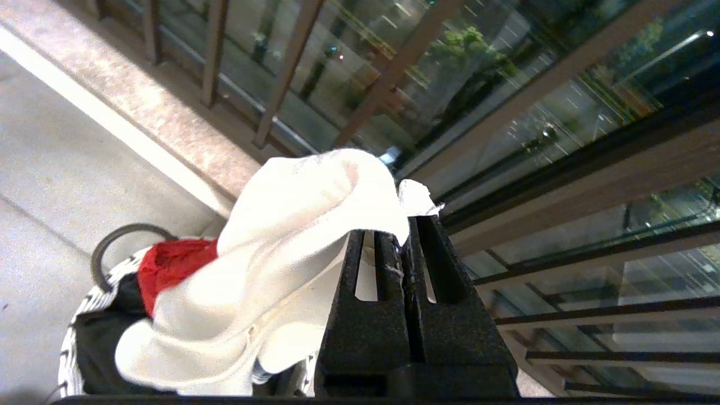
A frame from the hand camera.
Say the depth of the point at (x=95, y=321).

50.7 centimeters, roughly.

